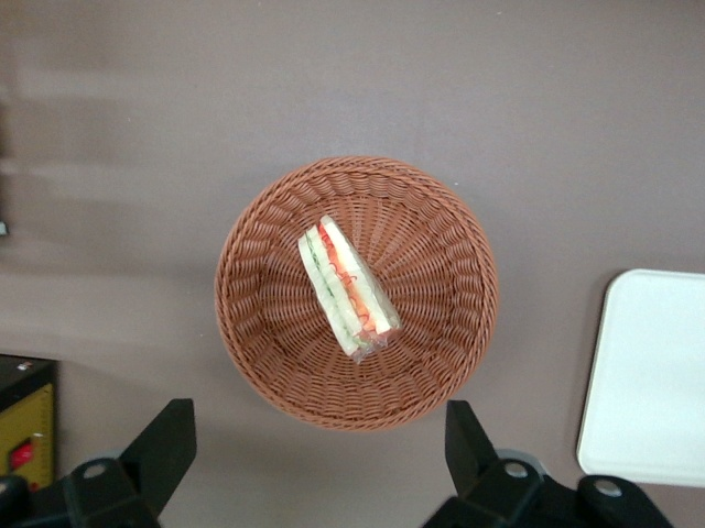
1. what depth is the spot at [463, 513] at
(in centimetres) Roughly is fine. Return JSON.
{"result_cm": 8}
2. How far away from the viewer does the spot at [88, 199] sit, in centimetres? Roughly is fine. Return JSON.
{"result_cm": 48}
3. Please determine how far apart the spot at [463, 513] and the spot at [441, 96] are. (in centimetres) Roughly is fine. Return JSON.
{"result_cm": 45}
